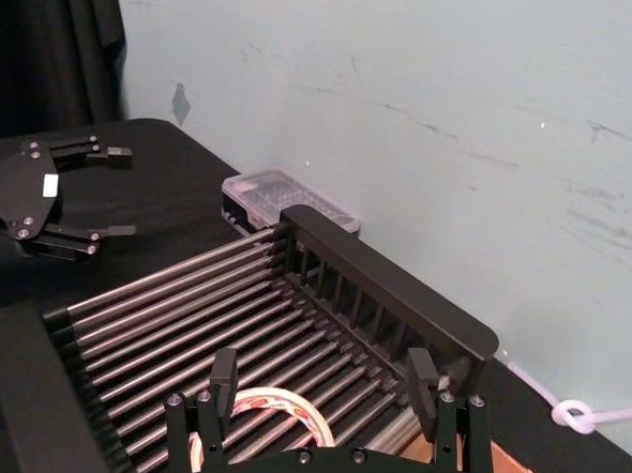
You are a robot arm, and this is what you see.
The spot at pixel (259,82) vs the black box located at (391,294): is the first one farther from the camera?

yes

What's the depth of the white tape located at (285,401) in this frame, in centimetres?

30.4 cm

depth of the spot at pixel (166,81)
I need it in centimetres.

76.0 cm

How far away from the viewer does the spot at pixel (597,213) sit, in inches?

11.3 in

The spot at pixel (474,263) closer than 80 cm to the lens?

yes

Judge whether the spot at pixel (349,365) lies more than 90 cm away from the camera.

no

